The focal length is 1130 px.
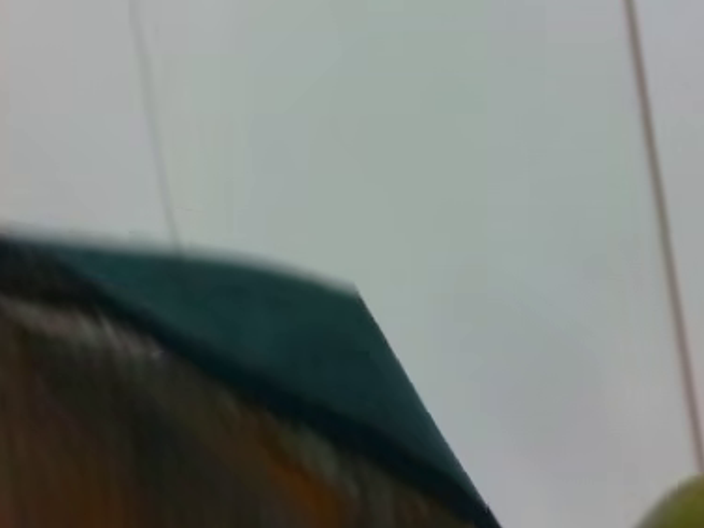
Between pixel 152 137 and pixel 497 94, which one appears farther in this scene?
pixel 152 137

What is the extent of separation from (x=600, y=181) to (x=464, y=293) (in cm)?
10.2

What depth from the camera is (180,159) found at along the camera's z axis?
2.385 feet

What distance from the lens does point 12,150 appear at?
89.0 centimetres

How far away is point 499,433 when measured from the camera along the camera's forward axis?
0.559m

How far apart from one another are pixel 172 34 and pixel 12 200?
10.44 inches

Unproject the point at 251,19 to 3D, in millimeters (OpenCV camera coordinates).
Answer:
(-58, -141, 648)

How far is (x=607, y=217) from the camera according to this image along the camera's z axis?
0.490 meters

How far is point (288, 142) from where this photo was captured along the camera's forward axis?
64.2 centimetres

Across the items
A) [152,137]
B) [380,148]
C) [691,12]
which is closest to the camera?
[691,12]

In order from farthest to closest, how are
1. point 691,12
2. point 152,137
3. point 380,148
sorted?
point 152,137, point 380,148, point 691,12

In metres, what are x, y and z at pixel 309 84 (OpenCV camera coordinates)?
(-0.024, -0.099, 0.619)

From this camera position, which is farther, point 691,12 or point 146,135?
point 146,135

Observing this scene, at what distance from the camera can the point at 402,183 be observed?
1.896 feet

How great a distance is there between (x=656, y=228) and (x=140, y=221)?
1.325 ft

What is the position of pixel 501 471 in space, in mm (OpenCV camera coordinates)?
(74, 102, 564)

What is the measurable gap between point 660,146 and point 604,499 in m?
0.166

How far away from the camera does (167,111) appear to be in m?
0.729

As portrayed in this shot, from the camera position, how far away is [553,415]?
532 millimetres

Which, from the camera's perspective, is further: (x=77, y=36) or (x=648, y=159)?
(x=77, y=36)

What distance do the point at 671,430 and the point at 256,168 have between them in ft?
0.964

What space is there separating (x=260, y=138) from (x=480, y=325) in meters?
0.189

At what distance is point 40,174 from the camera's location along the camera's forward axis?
863 mm
